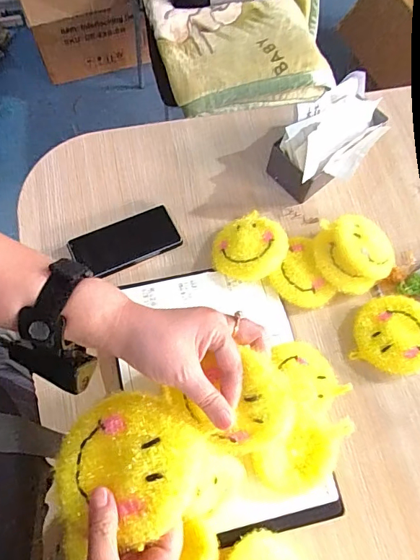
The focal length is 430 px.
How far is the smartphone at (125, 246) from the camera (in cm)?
66.6
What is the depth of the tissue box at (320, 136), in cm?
69.9
